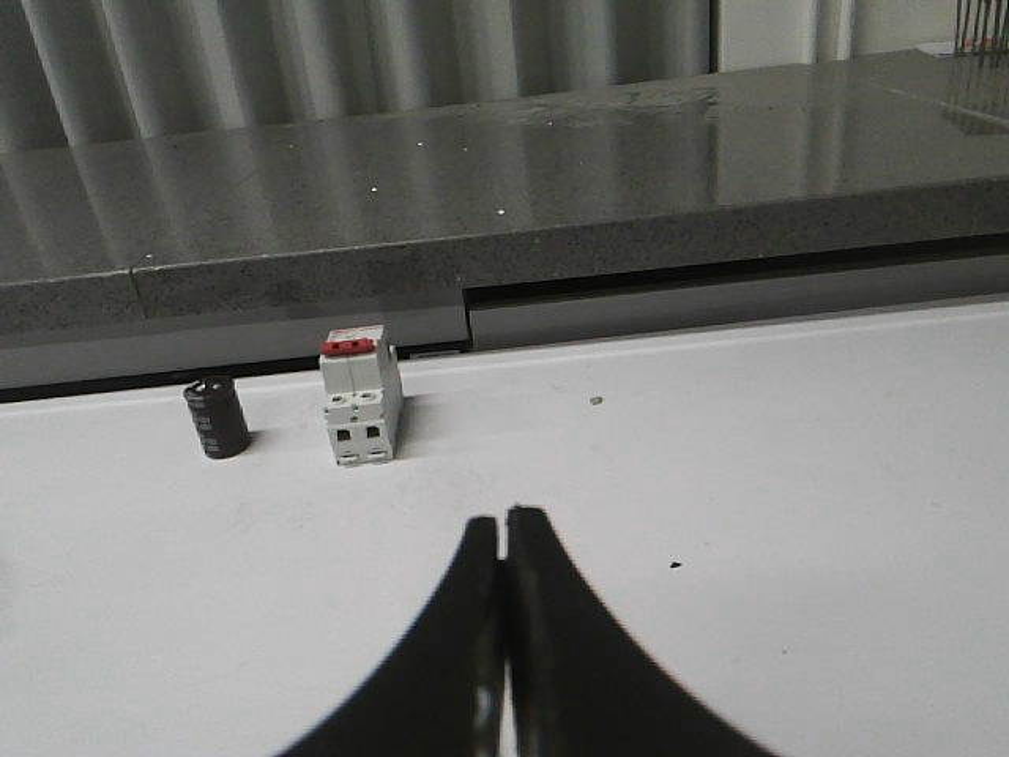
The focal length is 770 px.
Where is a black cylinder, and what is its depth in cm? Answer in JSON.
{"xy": [212, 398], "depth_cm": 48.1}
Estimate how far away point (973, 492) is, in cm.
39.5
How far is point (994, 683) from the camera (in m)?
0.296
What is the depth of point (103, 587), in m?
0.401
